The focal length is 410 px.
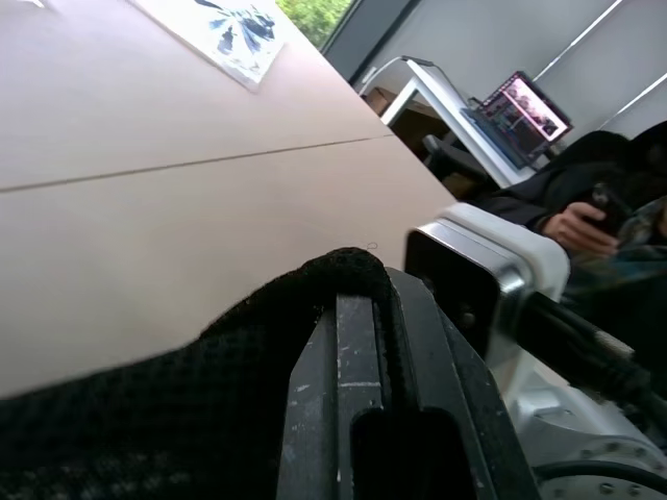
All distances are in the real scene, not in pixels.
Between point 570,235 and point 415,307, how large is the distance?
2.678ft

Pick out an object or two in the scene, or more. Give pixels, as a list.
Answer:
- phone [594,203]

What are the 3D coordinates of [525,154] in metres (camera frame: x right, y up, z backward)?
(0.685, 0.347, -1.463)

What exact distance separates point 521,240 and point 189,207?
0.208 meters

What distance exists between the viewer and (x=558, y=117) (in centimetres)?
140.8

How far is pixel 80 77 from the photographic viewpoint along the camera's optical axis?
0.276 meters

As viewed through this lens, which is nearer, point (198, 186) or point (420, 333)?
point (420, 333)

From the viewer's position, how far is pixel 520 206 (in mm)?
955

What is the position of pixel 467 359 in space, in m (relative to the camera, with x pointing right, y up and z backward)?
(0.022, -0.018, -0.067)

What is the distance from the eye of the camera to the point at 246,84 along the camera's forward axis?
1.397 ft

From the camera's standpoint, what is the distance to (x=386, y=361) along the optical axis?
0.067 metres

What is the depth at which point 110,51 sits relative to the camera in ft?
1.038

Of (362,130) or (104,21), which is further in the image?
(362,130)

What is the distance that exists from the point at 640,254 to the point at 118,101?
921 mm

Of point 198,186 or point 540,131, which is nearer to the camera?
point 198,186

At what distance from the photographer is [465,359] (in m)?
0.067

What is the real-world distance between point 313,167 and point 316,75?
0.244 metres

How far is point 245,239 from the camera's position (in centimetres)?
28.1
